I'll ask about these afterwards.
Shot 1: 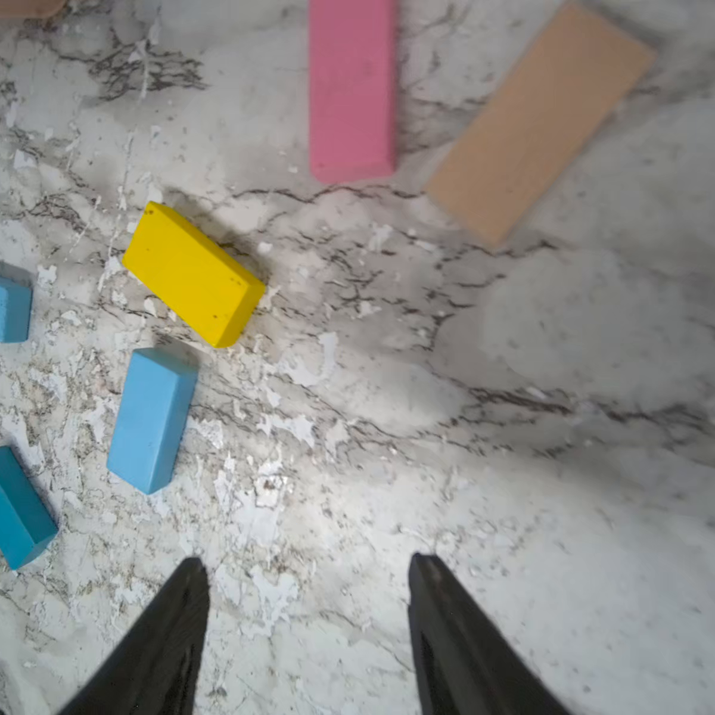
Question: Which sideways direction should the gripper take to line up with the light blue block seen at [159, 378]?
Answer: Left.

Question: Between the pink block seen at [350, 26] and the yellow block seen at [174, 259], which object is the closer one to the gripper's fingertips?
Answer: The yellow block.

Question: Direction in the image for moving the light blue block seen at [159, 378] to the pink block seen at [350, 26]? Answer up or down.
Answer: Up.

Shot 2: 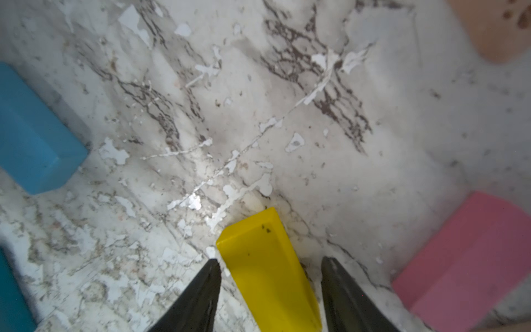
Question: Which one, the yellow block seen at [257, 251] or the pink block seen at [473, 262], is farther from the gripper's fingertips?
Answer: The pink block.

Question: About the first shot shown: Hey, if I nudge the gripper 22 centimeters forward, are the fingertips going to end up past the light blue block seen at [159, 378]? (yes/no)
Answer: Yes.

